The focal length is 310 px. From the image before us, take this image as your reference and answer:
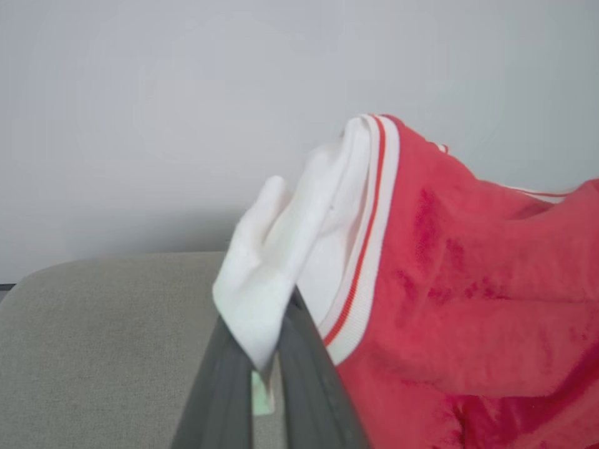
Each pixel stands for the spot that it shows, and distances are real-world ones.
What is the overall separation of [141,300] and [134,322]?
0.027 m

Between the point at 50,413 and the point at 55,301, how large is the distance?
125 mm

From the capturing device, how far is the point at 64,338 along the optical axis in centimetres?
31.3

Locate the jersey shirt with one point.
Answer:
(490,280)

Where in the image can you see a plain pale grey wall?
(53, 94)

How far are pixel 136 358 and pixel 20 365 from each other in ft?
0.427

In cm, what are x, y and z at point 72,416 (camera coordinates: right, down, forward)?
(-22.2, 19.0, 27.3)

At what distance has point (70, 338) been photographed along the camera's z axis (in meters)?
0.315

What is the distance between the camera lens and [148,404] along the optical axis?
0.942ft

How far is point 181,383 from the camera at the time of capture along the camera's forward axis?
30.2 cm

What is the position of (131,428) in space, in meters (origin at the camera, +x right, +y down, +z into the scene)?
(-0.158, 0.195, 0.273)

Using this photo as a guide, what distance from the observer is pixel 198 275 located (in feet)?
1.232

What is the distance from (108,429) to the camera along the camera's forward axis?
270 millimetres

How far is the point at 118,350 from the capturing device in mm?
313

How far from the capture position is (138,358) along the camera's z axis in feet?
1.020

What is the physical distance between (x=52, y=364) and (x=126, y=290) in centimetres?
10.5
